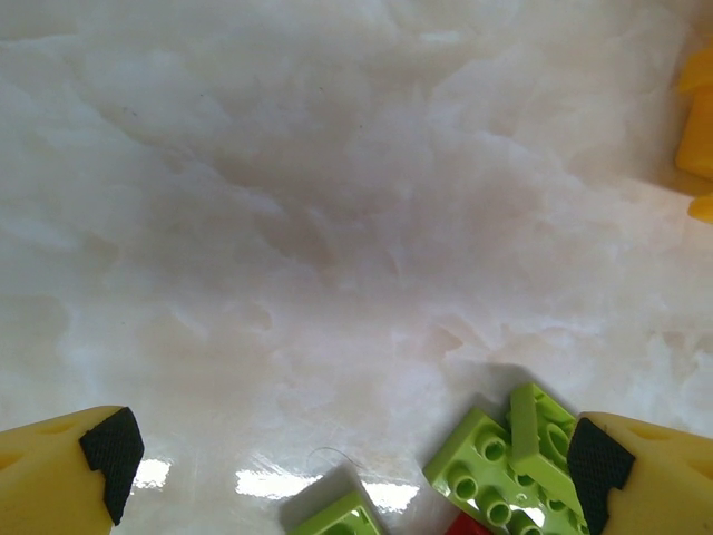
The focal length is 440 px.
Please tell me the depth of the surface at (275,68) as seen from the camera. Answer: The camera is 0.146 metres from the surface at (275,68).
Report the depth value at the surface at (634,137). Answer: I'd estimate 0.168 metres.
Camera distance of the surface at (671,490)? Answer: Somewhere near 0.066 metres.
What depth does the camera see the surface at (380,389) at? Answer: Somewhere near 0.157 metres.
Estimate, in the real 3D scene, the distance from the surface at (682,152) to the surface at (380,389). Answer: Looks like 0.147 metres.
